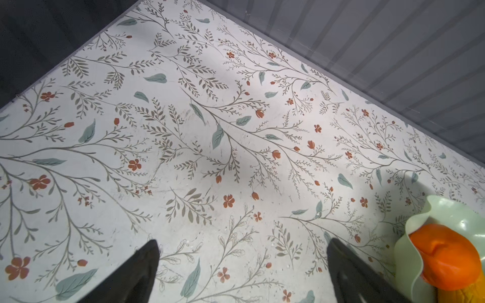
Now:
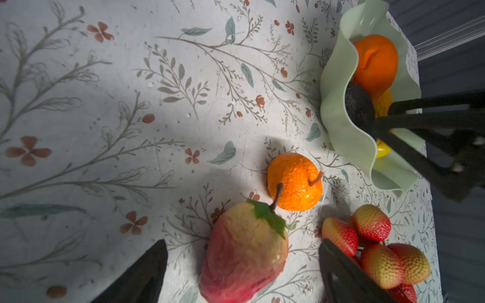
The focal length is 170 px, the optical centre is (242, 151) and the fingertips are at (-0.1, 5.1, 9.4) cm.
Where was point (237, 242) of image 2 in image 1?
out of view
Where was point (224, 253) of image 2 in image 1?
out of view
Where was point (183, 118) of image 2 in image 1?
[285, 267]
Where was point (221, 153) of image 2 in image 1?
[304, 298]
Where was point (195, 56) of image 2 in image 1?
[297, 227]
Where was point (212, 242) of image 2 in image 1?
out of view
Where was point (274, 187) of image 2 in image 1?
out of view
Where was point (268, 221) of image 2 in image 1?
out of view
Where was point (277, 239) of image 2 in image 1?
out of view
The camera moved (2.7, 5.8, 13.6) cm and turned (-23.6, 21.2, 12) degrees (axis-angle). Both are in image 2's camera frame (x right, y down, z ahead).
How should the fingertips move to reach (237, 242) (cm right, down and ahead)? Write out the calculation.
Match in image 1: out of view, so can't triangulate
Estimated depth ~ 10.1 cm
Right of the camera ~ -0.3 cm
Down from the camera ~ 5.1 cm
Offset = (right, down, depth) - fingertips = (-0.3, 5.1, 10.1) - (-0.1, 5.1, 9.4) = (-0.2, 0.0, 0.7) cm
Between the fingers? maybe
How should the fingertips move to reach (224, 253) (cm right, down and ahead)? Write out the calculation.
Match in image 1: out of view, so can't triangulate
Estimated depth ~ 10.2 cm
Right of the camera ~ -1.1 cm
Down from the camera ~ 5.7 cm
Offset = (right, down, depth) - fingertips = (-1.1, 5.7, 10.2) - (-0.1, 5.1, 9.4) = (-1.0, 0.6, 0.8) cm
Between the fingers? yes
